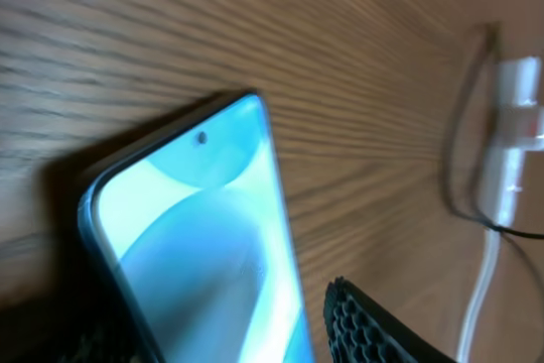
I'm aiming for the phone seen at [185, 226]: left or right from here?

The answer is left.

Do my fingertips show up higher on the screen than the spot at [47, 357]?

Yes.

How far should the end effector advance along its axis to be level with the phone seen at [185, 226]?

Approx. 0.3 inches.

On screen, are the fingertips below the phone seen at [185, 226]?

Yes.

